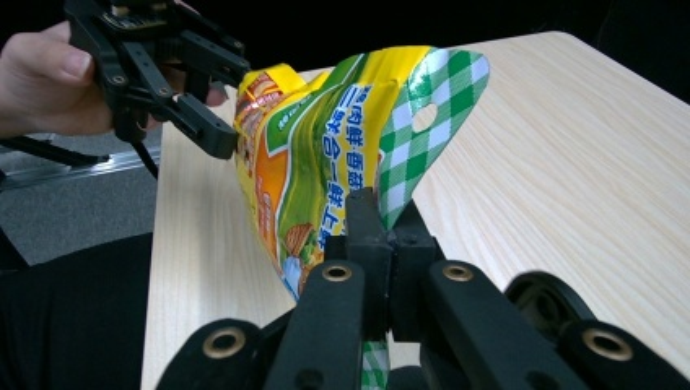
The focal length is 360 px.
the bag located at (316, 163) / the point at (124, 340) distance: 312 mm
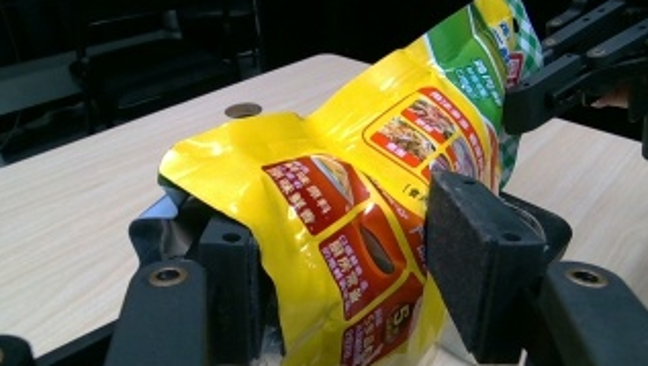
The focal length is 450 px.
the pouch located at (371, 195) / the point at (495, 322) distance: 40 mm
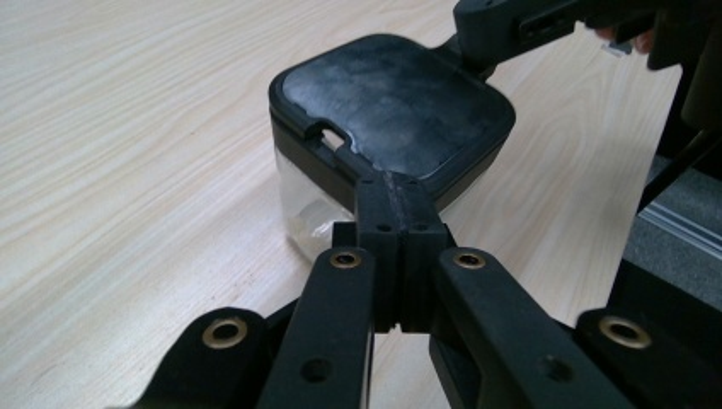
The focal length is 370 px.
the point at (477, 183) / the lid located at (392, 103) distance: 123 mm
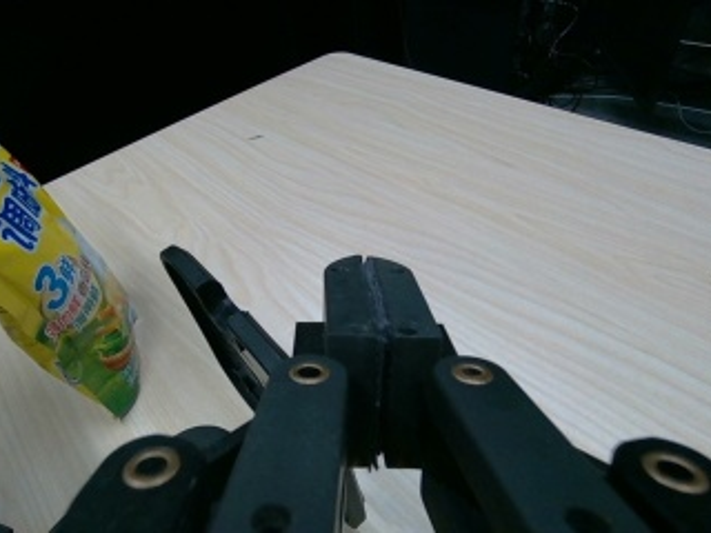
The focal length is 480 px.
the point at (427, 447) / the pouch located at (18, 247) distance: 204 mm
